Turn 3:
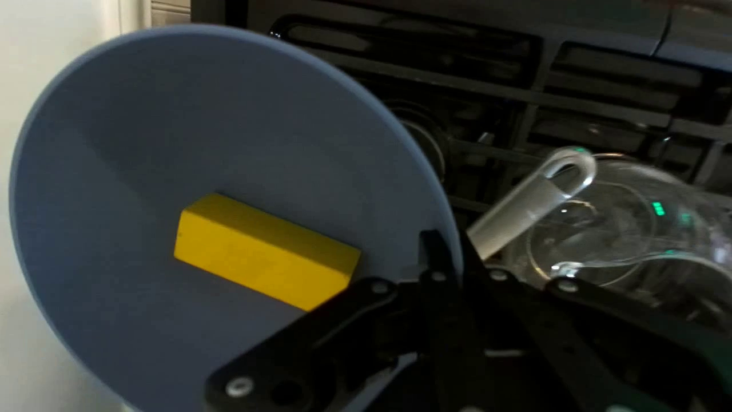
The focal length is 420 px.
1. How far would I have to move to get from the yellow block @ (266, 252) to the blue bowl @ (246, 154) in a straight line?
The blue bowl @ (246, 154) lies at a distance from the yellow block @ (266, 252) of about 0.049 m.
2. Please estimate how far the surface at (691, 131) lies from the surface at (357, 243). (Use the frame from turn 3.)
The distance from the surface at (691, 131) to the surface at (357, 243) is 0.290 m.
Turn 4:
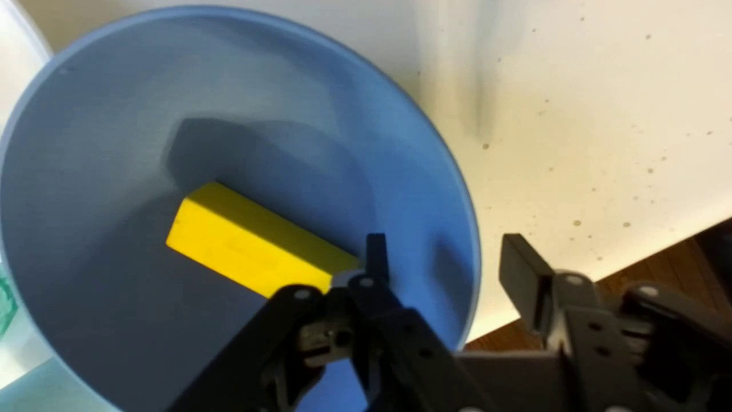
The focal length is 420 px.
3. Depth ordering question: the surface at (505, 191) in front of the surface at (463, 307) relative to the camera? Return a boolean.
False
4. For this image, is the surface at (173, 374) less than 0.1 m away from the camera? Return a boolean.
False
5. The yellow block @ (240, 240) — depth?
The distance between the camera and the yellow block @ (240, 240) comes out to 0.195 m.
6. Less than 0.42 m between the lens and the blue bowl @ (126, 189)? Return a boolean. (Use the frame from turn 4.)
True
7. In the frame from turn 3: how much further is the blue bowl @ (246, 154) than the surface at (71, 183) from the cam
The distance from the camera to the blue bowl @ (246, 154) exceeds that to the surface at (71, 183) by 0.033 m.
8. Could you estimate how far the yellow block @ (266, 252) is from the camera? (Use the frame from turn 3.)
The yellow block @ (266, 252) is at a depth of 0.204 m.
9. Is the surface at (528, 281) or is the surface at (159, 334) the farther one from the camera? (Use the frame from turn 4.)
Looking at the surface at (528, 281) and the surface at (159, 334), the one further back is the surface at (159, 334).
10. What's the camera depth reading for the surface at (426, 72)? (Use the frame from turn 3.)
The picture puts the surface at (426, 72) at a depth of 0.346 m.
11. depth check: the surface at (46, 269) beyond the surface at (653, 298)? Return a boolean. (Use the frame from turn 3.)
False
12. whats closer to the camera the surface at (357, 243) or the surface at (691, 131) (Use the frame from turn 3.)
Comparing the surface at (357, 243) with the surface at (691, 131), the nearer to the camera is the surface at (357, 243).
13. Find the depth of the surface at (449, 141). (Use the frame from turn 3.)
The surface at (449, 141) sits 0.399 m from the camera.
